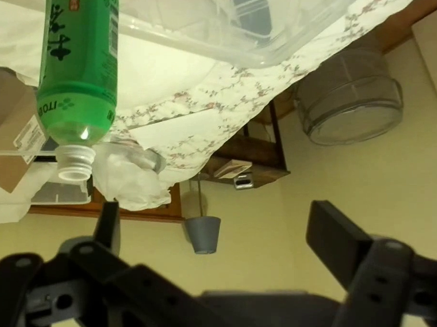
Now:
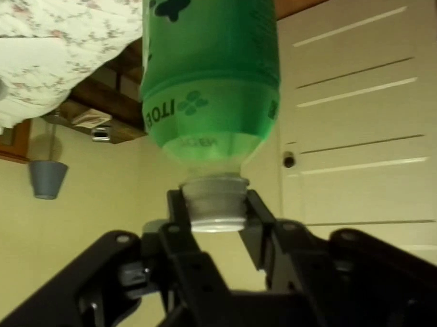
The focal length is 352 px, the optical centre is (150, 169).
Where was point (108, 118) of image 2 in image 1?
[249, 165]
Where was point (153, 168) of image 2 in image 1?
[302, 206]
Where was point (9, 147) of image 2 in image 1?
[166, 210]
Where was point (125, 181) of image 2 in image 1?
[274, 223]
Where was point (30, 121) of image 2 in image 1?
[176, 183]
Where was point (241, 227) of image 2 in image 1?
on the gripper
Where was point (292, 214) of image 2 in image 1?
out of view
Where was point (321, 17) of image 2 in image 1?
out of view
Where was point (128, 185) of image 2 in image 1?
[278, 227]
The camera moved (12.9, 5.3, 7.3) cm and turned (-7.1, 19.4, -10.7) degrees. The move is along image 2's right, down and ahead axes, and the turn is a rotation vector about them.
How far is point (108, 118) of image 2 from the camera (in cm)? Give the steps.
In image 1: (249, 165)
Lens distortion: small
With the camera's turn undone = (249, 165) rotated by (7.1, -19.4, 10.7) degrees = (131, 129)
Disparity in x = 131 - 108 = 23 px
Pixels from centre = 131 - 150 = -19 px
Depth = (focal length * move right - pixels from centre * move ahead) / disparity = (352 * 12.9 - (-19) * 7.3) / 23 = (4540.8 - (-138.7)) / 23 = 4679.5 / 23 = 203.5 cm
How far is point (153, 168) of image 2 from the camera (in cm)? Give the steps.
In image 1: (302, 206)
Lens distortion: small
With the camera's turn undone = (302, 206) rotated by (7.1, -19.4, 10.7) degrees = (170, 176)
Disparity in x = 170 - 153 = 17 px
Pixels from centre = 170 - 150 = 20 px
Depth = (focal length * move right - pixels from centre * move ahead) / disparity = (352 * 12.9 - 20 * 7.3) / 17 = (4540.8 - 146) / 17 = 4394.8 / 17 = 258.5 cm
